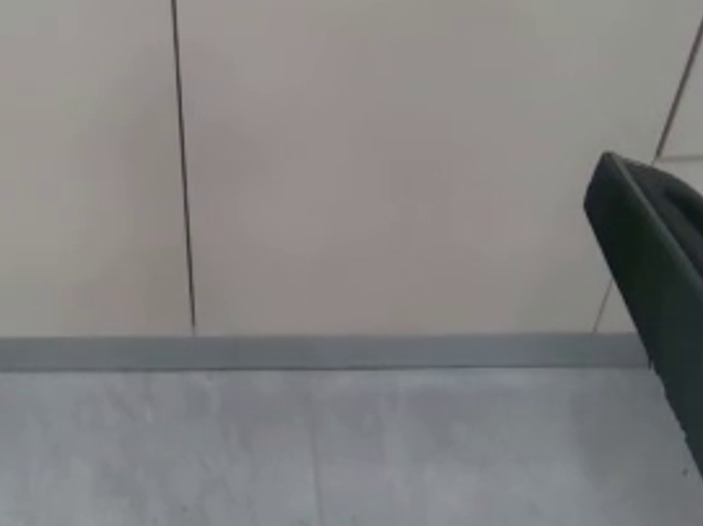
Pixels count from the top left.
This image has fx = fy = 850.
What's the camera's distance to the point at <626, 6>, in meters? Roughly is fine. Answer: 0.67
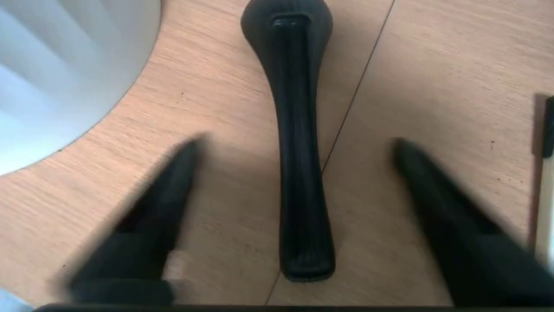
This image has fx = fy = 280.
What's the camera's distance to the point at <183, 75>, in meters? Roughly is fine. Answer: 0.17
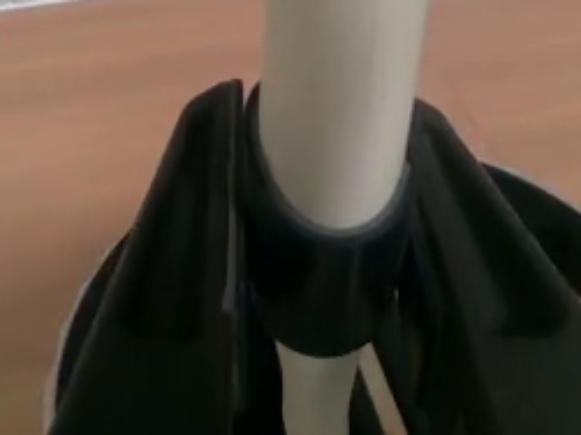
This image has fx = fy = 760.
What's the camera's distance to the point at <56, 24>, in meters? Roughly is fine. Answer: 0.58
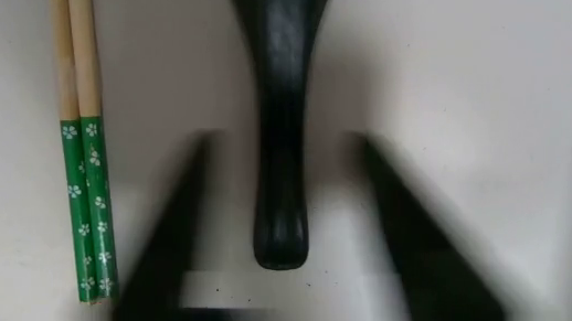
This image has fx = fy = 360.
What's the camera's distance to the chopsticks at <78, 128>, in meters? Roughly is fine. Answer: 0.14
